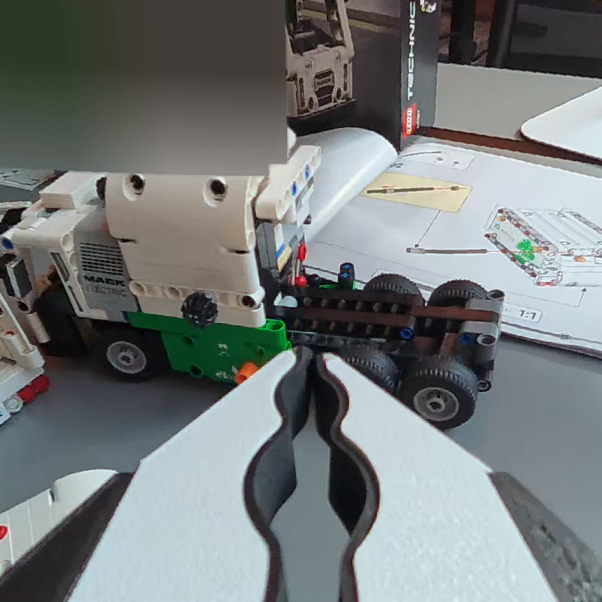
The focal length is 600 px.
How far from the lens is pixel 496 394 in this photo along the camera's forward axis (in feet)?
0.833

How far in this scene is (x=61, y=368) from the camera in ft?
0.987

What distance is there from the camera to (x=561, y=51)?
53.53 inches

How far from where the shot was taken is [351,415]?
107 millimetres

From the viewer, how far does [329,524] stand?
206 mm
